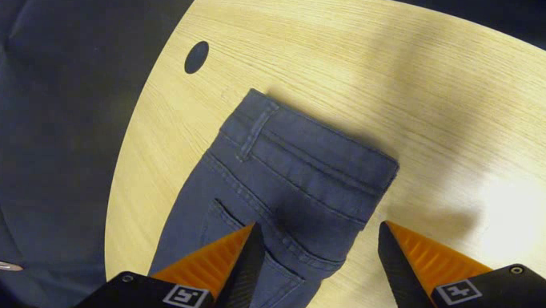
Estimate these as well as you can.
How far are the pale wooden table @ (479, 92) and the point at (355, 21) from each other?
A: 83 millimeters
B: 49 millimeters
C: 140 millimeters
C
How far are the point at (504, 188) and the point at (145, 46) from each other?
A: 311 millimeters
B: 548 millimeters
B
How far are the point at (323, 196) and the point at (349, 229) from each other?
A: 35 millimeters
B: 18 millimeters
A
